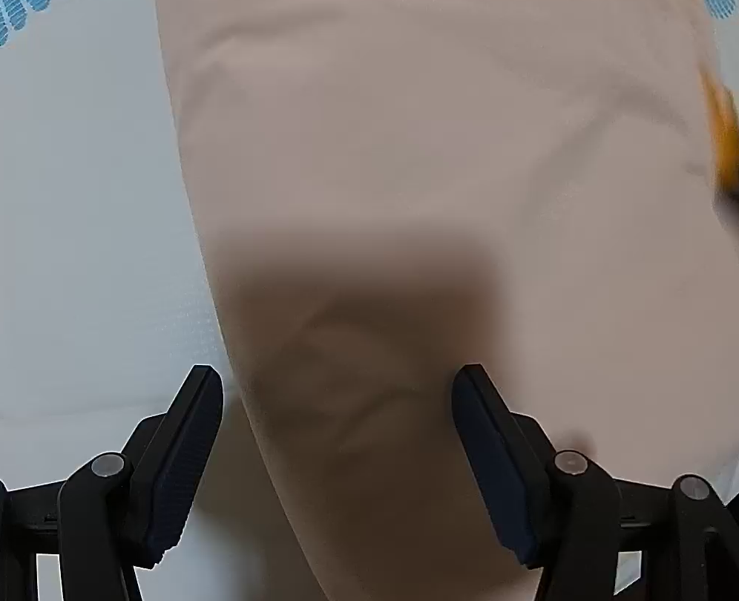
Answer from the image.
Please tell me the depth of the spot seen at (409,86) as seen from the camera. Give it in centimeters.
11.7 cm
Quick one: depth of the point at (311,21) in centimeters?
11.1 cm
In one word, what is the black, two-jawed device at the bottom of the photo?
Gripper
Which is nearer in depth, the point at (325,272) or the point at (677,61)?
The point at (325,272)
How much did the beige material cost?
Can't tell from the photo.
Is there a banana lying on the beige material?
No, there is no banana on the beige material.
